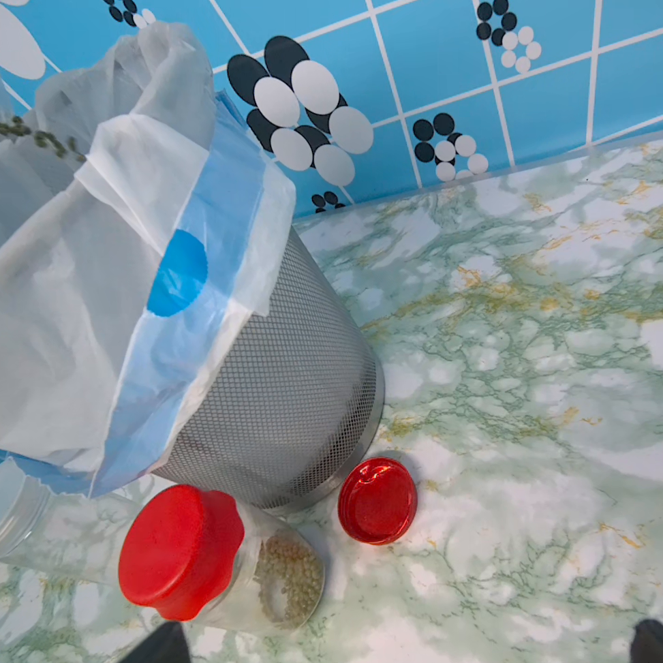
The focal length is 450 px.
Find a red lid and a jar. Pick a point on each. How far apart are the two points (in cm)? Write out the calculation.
Red lid: at (188, 529), depth ≈ 26.2 cm
Jar: at (215, 563), depth ≈ 26.3 cm
Offset across the image ≈ 2.4 cm
Depth offset = 26.3 - 26.2 = 0.1 cm
Distance = sqrt(offset across the image^2 + depth offset^2) = sqrt(2.4^2 + 0.1^2) = 2.4 cm
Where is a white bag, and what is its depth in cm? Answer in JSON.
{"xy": [38, 325], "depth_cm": 19.1}
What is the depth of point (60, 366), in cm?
20.2
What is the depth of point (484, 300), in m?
0.427
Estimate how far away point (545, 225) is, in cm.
44.3
